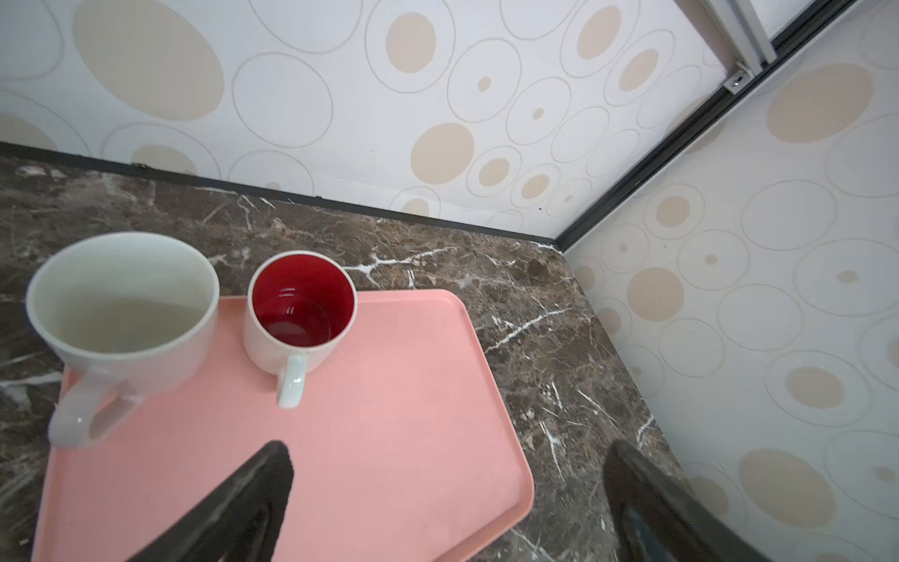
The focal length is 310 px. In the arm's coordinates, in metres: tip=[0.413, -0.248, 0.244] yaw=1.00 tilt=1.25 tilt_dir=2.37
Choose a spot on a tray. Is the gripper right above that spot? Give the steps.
Tray: at (413, 481)
Going straight down, the gripper lands at: (286, 537)
Offset right in the image ≈ 0.104 m
Offset up in the image ≈ 0.044 m
Image right, in the arm's axes = (cos(yaw), sin(yaw)) = (cos(1.00), sin(1.00)) = (0.540, 0.841)
Image up, in the arm's axes = (-sin(yaw), cos(yaw)) = (-0.841, 0.540)
Move = offset right × image right + offset up × image up = 0.104 × (0.540, 0.841) + 0.044 × (-0.841, 0.540) = (0.019, 0.111) m
Target = tip + move = (0.413, -0.248) + (0.019, 0.111) = (0.432, -0.137) m
Length of the move = √(0.019² + 0.111²) = 0.113 m
Lined up (within 0.02 m)? 0.113 ≥ 0.02, so no
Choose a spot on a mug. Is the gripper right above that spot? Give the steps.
Mug: at (301, 293)
Going straight down, the gripper lands at: (286, 537)
Offset right in the image ≈ -0.049 m (measured parallel to the ground, though from here the point appears right of the landing spot)
Offset up in the image ≈ 0.172 m
Image right, in the arm's axes = (cos(yaw), sin(yaw)) = (cos(1.00), sin(1.00)) = (0.540, 0.841)
Image up, in the arm's axes = (-sin(yaw), cos(yaw)) = (-0.841, 0.540)
Move = offset right × image right + offset up × image up = -0.049 × (0.540, 0.841) + 0.172 × (-0.841, 0.540) = (-0.171, 0.052) m
Target = tip + move = (0.413, -0.248) + (-0.171, 0.052) = (0.242, -0.196) m
Length of the move = √((-0.171)² + 0.052²) = 0.179 m
Lined up (within 0.02 m)? 0.179 ≥ 0.02, so no
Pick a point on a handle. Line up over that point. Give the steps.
Handle: at (291, 379)
Going straight down, the gripper lands at: (286, 537)
Offset right in the image ≈ -0.034 m
Offset up in the image ≈ 0.085 m
Image right, in the arm's axes = (cos(yaw), sin(yaw)) = (cos(1.00), sin(1.00)) = (0.540, 0.841)
Image up, in the arm's axes = (-sin(yaw), cos(yaw)) = (-0.841, 0.540)
Move = offset right × image right + offset up × image up = -0.034 × (0.540, 0.841) + 0.085 × (-0.841, 0.540) = (-0.090, 0.017) m
Target = tip + move = (0.413, -0.248) + (-0.090, 0.017) = (0.323, -0.231) m
Length of the move = √((-0.090)² + 0.017²) = 0.092 m
Lined up already (within 0.02 m)? 0.092 ≥ 0.02, so no
